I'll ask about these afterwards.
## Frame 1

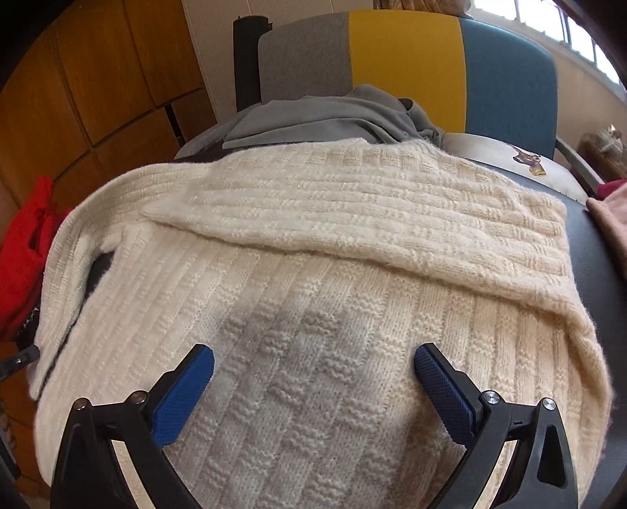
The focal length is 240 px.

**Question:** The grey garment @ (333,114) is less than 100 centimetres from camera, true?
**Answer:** yes

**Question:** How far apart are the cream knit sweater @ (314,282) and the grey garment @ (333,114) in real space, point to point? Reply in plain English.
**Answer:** The distance separating the cream knit sweater @ (314,282) and the grey garment @ (333,114) is roughly 56.1 centimetres.

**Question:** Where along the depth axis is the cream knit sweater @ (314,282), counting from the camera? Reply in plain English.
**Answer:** In this image, the depth of the cream knit sweater @ (314,282) is roughly 14.2 centimetres.

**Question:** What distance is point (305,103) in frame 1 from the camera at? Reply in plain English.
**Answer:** Looking through the camera, point (305,103) in frame 1 is about 57.7 centimetres away.

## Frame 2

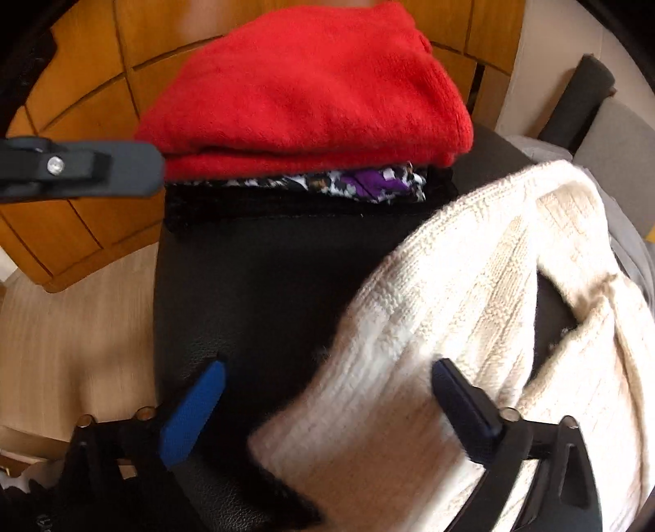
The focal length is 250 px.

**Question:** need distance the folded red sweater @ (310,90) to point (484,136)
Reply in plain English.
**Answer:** The distance of the folded red sweater @ (310,90) from point (484,136) is about 40.9 centimetres.

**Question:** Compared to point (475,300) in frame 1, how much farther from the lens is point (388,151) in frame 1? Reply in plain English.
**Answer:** Relative to point (475,300) in frame 1, point (388,151) in frame 1 is further back by 11.0 centimetres.

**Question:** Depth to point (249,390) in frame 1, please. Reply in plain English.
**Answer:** Point (249,390) in frame 1 is at a depth of 10.5 centimetres.

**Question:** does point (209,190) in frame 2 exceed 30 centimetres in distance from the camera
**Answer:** no

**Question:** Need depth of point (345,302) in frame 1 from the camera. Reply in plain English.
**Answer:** Along the camera's viewing axis, point (345,302) in frame 1 is 13.0 centimetres out.

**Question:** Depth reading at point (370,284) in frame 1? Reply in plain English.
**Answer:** The z-distance from the camera to point (370,284) in frame 1 is 13.4 centimetres.

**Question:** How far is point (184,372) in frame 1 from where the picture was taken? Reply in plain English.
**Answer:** The image puts point (184,372) in frame 1 at a depth of 8.3 centimetres.

